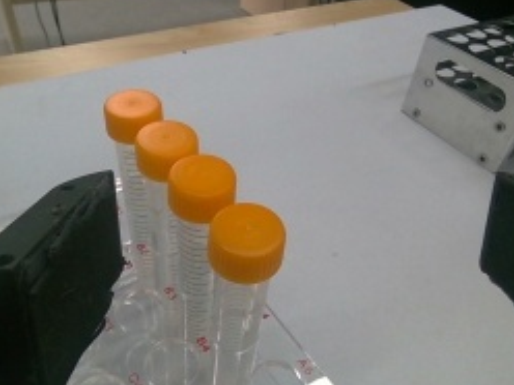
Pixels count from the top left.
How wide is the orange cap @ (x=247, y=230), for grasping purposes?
0.020 meters.
